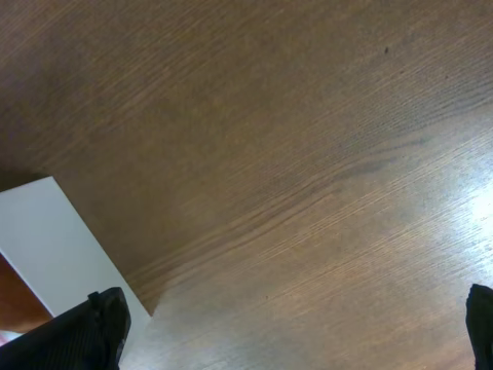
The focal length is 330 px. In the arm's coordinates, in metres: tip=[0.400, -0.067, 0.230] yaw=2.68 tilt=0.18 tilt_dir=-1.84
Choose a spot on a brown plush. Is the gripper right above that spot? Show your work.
Brown plush: pixel (7, 306)
Where the gripper would land: (298, 159)
Gap right in the picture ≈ -0.266 m
Gap up in the picture ≈ -0.130 m
Picture right, in the arm's axes = (cos(yaw), sin(yaw)) = (cos(2.68), sin(2.68)) = (-0.895, 0.445)
Picture up, in the arm's axes = (-sin(yaw), cos(yaw)) = (-0.445, -0.895)
Move = gap right × picture right + gap up × picture up = -0.266 × (-0.895, 0.445) + (-0.130) × (-0.445, -0.895) = (0.296, -0.002) m
New position = tip + move = (0.400, -0.067) + (0.296, -0.002) = (0.696, -0.069) m
Distance to move = √(0.296² + (-0.002)²) = 0.296 m
Lined up (within 0.02 m)? 0.296 ≥ 0.02, so no
